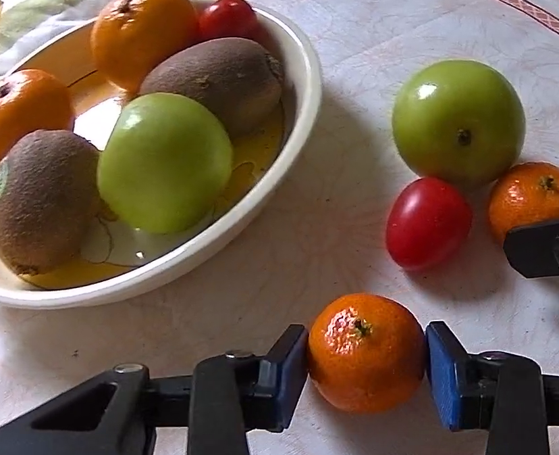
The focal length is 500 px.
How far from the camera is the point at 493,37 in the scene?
0.27 metres

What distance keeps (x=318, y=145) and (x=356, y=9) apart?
0.13 m

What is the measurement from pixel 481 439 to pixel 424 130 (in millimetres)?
113

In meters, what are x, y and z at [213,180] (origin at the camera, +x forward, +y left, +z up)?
(0.185, 0.025, 0.017)

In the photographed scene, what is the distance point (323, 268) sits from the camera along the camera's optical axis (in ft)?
0.64

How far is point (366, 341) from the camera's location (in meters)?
0.13

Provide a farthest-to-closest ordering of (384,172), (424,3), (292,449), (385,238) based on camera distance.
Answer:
1. (424,3)
2. (384,172)
3. (385,238)
4. (292,449)

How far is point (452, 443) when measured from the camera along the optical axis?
0.480 feet

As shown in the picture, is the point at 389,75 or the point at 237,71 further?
the point at 389,75

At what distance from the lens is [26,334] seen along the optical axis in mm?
196

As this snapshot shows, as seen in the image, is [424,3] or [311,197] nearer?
[311,197]

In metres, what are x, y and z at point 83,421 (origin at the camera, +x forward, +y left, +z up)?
(0.090, 0.040, -0.038)

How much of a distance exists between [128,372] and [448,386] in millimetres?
70

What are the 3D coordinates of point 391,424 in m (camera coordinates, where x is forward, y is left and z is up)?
(0.154, -0.035, -0.065)

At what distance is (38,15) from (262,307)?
714 millimetres

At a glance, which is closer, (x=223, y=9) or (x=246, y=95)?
(x=246, y=95)

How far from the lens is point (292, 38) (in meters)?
0.23

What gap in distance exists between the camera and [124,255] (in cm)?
20.5

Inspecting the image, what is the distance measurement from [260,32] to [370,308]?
16.9 centimetres

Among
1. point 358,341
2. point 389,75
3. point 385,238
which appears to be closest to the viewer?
point 358,341

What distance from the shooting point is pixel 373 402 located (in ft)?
0.43

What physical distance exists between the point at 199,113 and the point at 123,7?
0.10 metres

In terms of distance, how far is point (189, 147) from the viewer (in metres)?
0.18
